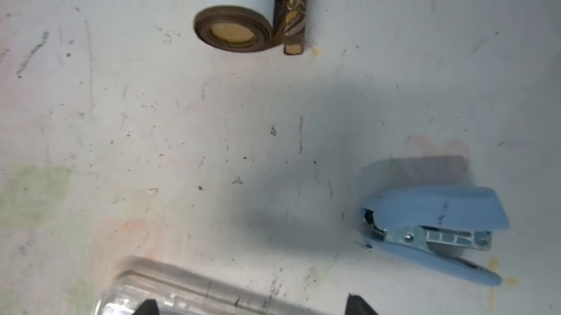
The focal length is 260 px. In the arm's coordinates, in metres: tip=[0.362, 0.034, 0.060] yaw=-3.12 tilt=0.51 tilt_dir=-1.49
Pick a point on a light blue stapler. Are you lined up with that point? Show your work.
Light blue stapler: at (439, 225)
Spot straight below the gripper: (248, 266)
Error right in the picture ≈ 0.088 m
Error up in the picture ≈ 0.024 m
Picture right, in the arm's axes = (cos(yaw), sin(yaw)) = (cos(-3.12), sin(-3.12)) = (-1.000, -0.022)
Picture up, in the arm's axes = (-sin(yaw), cos(yaw)) = (0.022, -1.000)
Move = error right × picture right + error up × picture up = 0.088 × (-1.000, -0.022) + 0.024 × (0.022, -1.000) = (-0.087, -0.026) m
Goal = tip + move = (0.362, 0.034) + (-0.087, -0.026) = (0.275, 0.008) m
Distance to move = √((-0.087)² + (-0.026)²) = 0.091 m
Lined up (within 0.02 m)? 0.091 ≥ 0.02, so no
